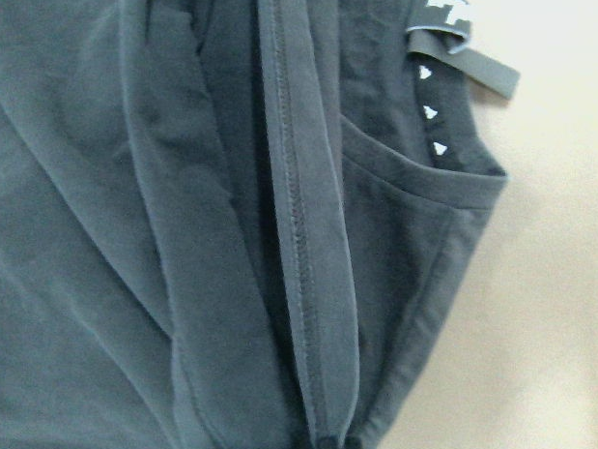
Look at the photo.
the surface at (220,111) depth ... 23.3 centimetres
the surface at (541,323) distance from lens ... 20.6 centimetres
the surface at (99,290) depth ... 23.7 centimetres
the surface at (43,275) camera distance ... 24.4 centimetres
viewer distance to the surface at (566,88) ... 21.1 centimetres
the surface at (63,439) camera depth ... 24.3 centimetres
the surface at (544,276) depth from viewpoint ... 20.7 centimetres
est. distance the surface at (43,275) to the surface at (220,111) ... 13.1 centimetres
